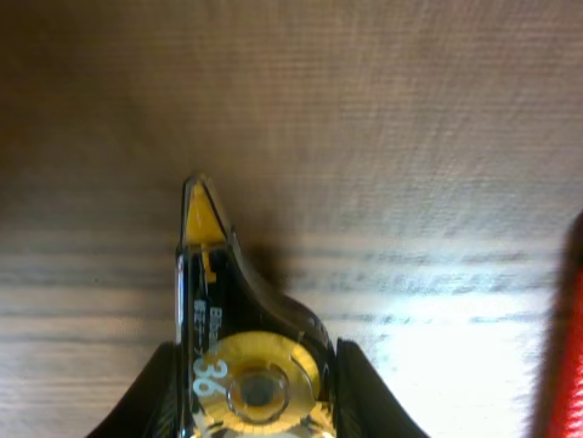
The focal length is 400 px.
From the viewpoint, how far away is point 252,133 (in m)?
0.10

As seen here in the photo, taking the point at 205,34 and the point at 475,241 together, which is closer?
the point at 205,34

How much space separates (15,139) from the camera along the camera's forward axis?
0.10 m

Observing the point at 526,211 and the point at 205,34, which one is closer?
the point at 205,34

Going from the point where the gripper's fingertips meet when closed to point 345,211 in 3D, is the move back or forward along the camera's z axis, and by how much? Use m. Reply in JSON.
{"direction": "forward", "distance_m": 0.018}

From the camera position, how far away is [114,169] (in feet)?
0.34

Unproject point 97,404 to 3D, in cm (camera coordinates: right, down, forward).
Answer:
(-6.2, 6.0, 12.2)

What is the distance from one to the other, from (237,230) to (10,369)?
85 mm

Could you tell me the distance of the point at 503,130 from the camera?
11.0cm

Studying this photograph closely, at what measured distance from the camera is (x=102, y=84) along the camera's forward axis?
9.7 centimetres

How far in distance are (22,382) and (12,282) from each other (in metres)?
0.03

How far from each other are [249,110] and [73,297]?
75 mm

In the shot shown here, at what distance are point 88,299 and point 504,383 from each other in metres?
0.13

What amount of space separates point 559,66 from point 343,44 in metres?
0.06

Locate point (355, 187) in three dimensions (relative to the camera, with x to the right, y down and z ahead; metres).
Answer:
(0.017, -0.009, 0.111)

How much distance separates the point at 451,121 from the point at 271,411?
0.279ft

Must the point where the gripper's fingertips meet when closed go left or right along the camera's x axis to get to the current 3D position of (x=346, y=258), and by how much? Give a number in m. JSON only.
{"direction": "right", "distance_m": 0.024}

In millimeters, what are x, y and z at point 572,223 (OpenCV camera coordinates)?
(81, 1, 120)

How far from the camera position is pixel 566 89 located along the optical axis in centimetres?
10.9

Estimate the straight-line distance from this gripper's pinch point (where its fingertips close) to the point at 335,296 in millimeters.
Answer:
34

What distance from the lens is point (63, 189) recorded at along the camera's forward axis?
0.10m

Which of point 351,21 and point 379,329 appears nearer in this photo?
point 351,21

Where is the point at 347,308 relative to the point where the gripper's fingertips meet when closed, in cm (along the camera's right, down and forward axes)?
(2.5, -0.8, 2.6)

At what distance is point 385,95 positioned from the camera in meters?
0.10

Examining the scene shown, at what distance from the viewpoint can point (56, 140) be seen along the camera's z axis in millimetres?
99
